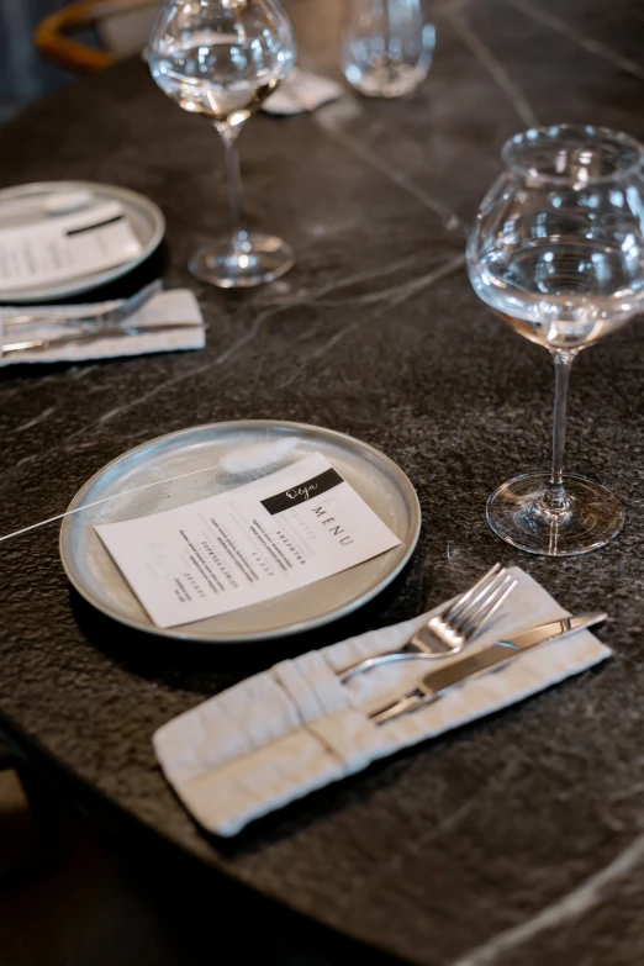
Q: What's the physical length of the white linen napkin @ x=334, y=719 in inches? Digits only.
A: 9.7
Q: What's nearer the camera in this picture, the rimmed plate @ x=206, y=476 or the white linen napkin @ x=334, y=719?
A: white linen napkin
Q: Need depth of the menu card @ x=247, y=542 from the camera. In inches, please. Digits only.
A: 43.0
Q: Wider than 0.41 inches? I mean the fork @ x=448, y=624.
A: Yes.
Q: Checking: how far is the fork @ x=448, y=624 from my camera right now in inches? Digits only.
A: 40.4
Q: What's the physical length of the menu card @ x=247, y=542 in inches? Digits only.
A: 6.3
